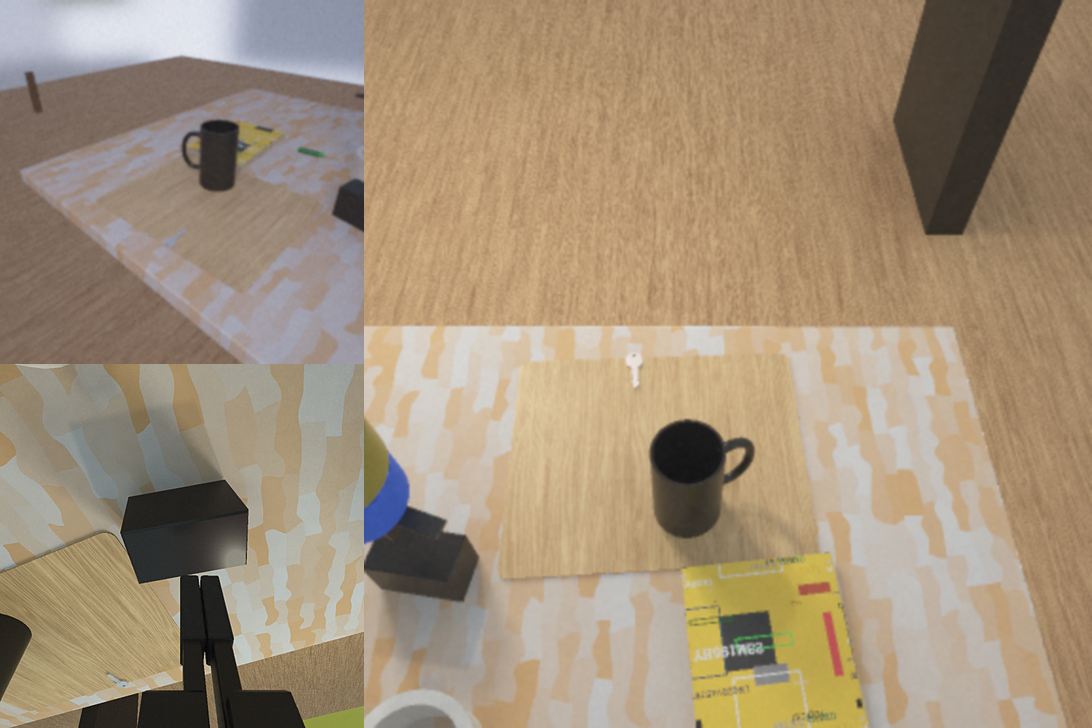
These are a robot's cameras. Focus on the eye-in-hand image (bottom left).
Along the viewing direction, how far away is the key at (118,681)? Tell me briefly.
Answer:
Roughly 33.5cm.
Check which of the spot at (28,367) and the spot at (48,661) is farther from the camera. Answer in a sentence.
Answer:
I think the spot at (48,661).
Estimate the extra distance from the camera to the spot at (309,634) compared with the spot at (217,477). Tell me briefly.
Answer:
Approximately 15.1cm.
Give me the range from the camera to the block at (185,531). Answer in a sentence.
Answer:
The block at (185,531) sits about 13.3cm away.
Is the spot at (131,698) set back farther from the camera than the spot at (215,392)?
Answer:
yes
